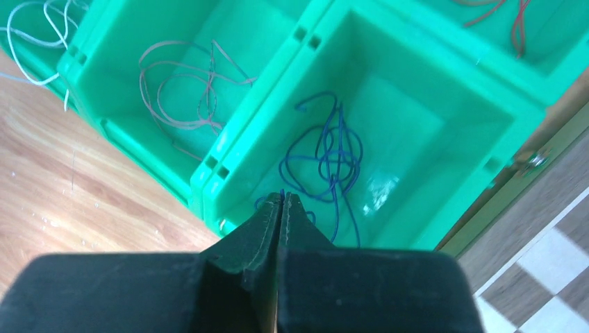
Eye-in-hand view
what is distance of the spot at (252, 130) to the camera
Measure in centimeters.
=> around 16.9 cm
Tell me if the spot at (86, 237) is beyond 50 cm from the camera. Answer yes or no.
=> no
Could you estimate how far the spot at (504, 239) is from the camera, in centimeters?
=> around 18.5 cm
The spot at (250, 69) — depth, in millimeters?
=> around 248 mm
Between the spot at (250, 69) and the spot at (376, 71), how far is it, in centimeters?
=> around 10.1 cm
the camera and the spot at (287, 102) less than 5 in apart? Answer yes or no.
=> no
